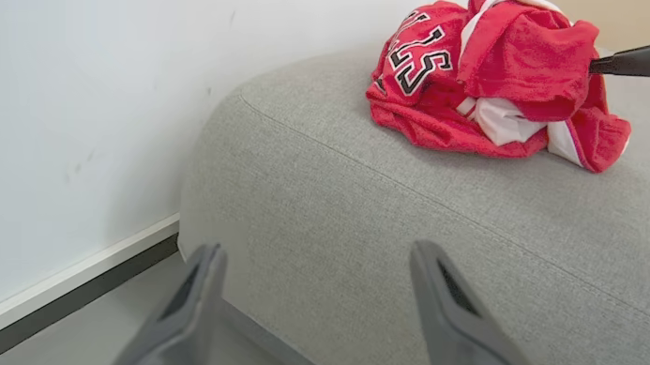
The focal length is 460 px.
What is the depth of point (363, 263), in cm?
40.5
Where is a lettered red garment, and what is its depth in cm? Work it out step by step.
Location: (521, 64)
Edges: (381, 55), (604, 88)
Size in pixels = √((604 − 381)² + (88 − 55)²) = 225 px
Physical size ≈ 20.3 cm
Distance from the camera = focal length × physical size / size in pixels = 460 × 20.3 / 225 = 41.5 cm
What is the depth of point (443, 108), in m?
0.428
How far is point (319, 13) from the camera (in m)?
0.748
